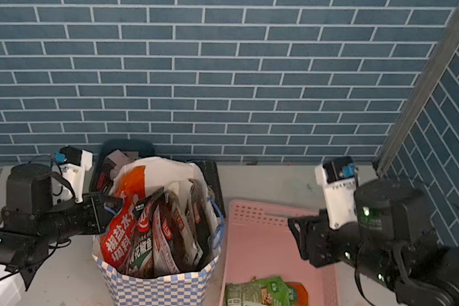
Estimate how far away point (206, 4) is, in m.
0.919
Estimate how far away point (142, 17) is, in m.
0.935
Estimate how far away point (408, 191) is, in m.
0.447
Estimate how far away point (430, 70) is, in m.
1.012
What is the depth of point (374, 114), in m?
1.147
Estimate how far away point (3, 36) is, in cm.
96.7
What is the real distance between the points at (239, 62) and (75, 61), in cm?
40.6
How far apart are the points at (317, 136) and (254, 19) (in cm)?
42.1
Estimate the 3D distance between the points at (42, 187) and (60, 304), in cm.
45.2
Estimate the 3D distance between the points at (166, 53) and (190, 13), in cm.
10.5
